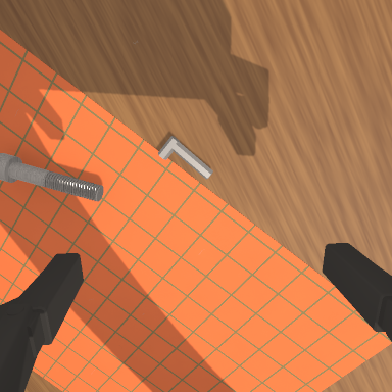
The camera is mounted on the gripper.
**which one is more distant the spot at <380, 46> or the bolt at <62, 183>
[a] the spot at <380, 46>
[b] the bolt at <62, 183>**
[b]

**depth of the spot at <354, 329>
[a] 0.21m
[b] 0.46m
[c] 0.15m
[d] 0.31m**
[a]

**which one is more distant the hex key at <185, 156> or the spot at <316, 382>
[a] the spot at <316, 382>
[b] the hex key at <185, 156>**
[a]

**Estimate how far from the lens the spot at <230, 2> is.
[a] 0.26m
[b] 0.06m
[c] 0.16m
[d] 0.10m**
[c]

